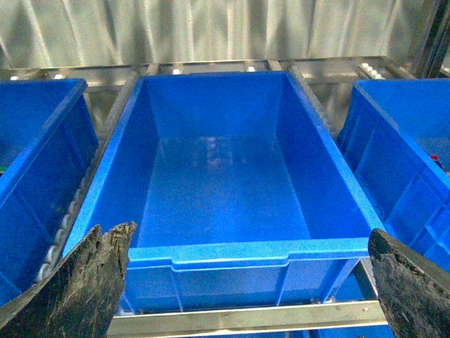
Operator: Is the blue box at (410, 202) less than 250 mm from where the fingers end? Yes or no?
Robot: No.
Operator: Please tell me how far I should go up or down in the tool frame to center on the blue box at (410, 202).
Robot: Down 189 mm.
